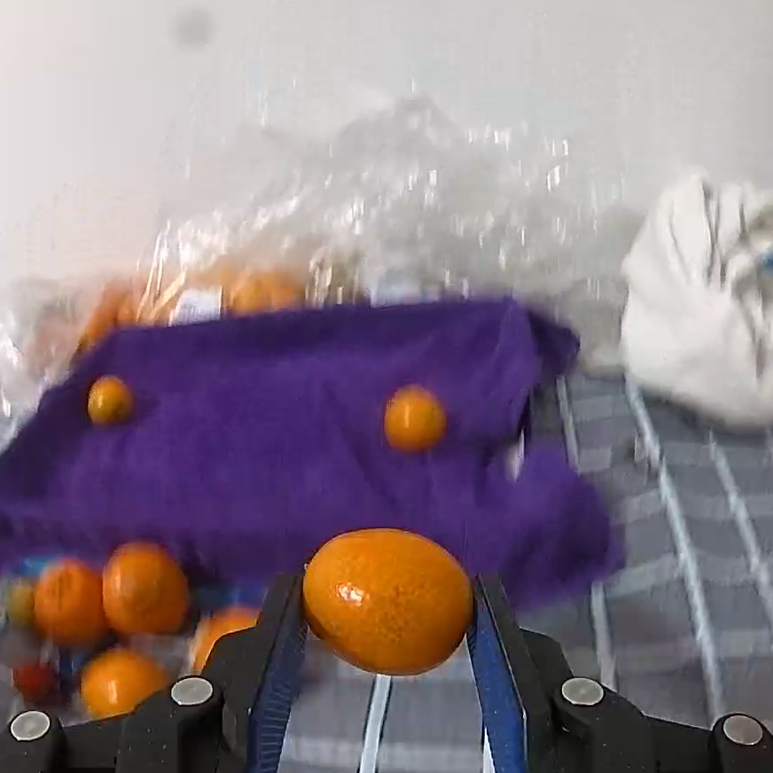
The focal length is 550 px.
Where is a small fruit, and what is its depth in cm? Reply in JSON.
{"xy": [387, 599], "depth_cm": 10.2}
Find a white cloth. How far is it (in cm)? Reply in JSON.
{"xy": [718, 331], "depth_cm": 24.7}
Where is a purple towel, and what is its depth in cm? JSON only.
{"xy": [250, 451], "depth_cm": 31.4}
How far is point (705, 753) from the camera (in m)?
0.063
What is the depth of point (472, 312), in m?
0.353
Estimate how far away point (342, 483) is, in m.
0.283
